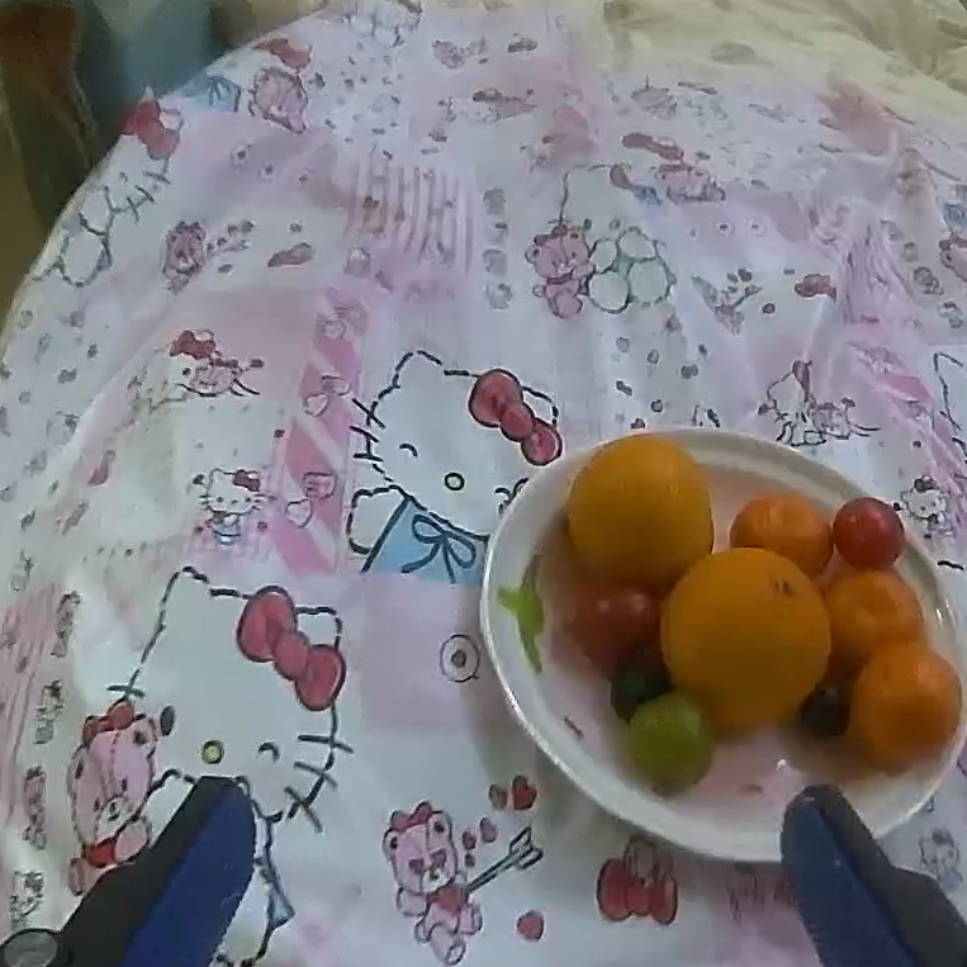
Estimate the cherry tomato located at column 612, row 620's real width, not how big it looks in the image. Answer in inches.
approximately 1.2 inches
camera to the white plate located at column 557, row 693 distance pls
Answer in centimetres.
approximately 27.5 centimetres
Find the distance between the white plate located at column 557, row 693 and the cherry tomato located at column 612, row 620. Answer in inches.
approximately 1.3 inches
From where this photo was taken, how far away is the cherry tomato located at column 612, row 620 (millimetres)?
approximately 280 millimetres
